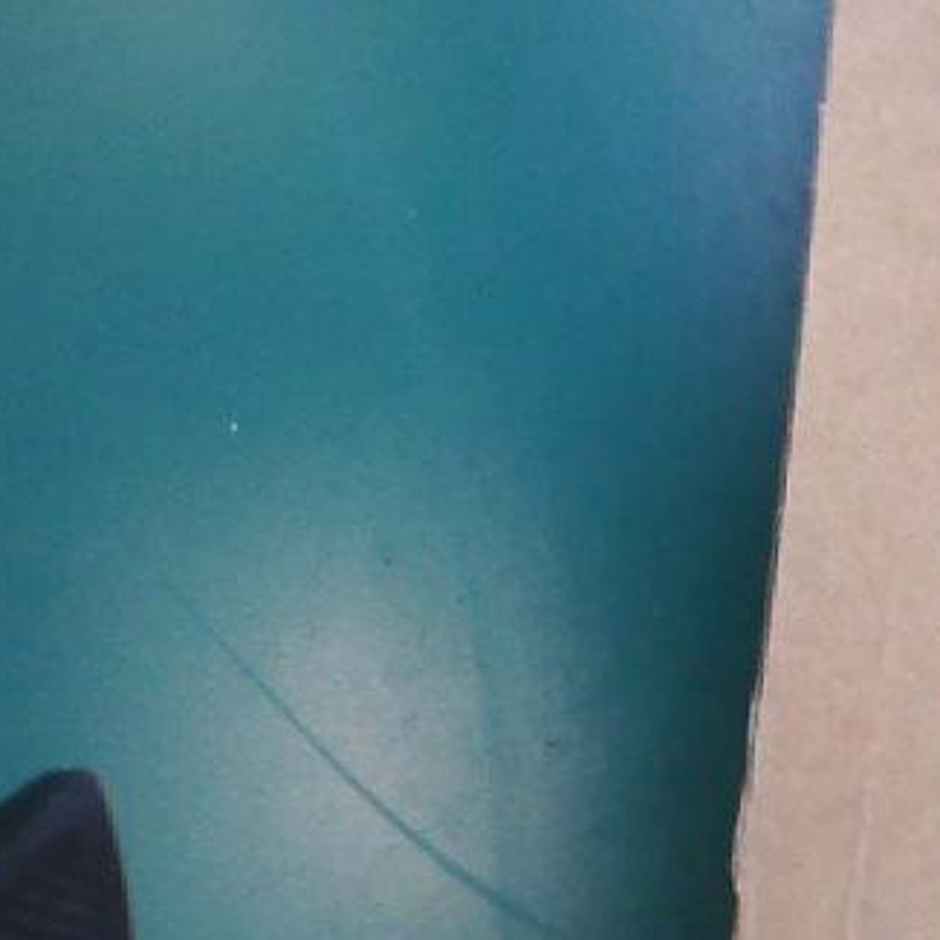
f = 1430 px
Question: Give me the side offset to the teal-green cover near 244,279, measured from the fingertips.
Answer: Left: 72 mm

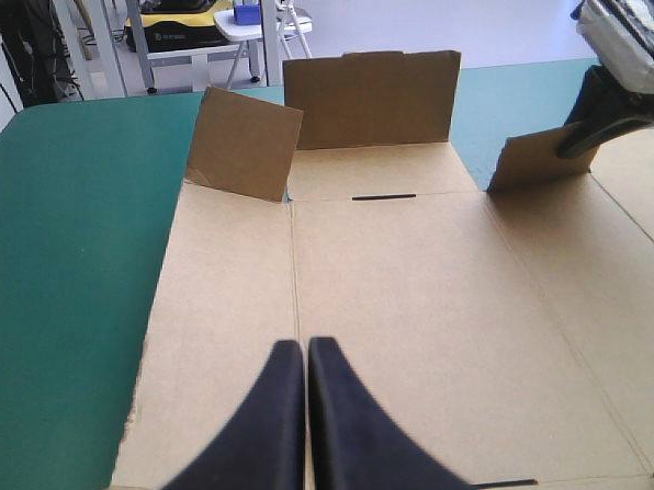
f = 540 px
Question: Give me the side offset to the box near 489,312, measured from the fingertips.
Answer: Right: 134 mm

